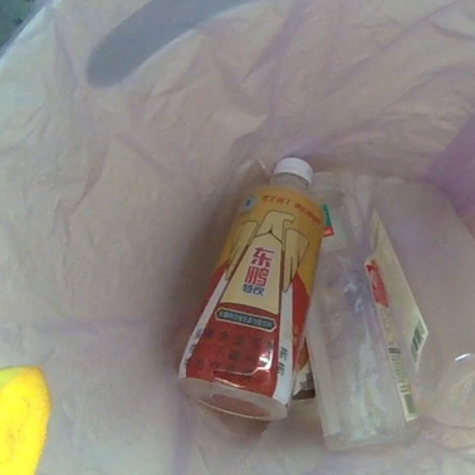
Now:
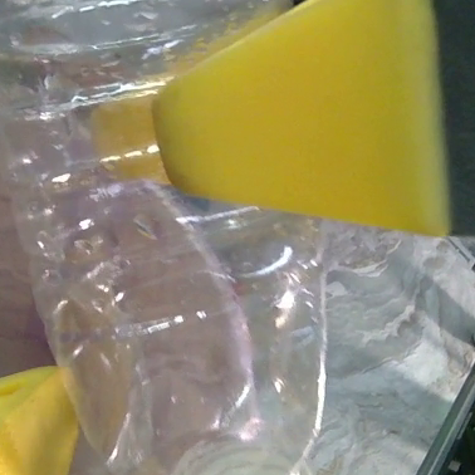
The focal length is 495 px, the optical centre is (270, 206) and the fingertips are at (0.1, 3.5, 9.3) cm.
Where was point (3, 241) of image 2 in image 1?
[430, 83]
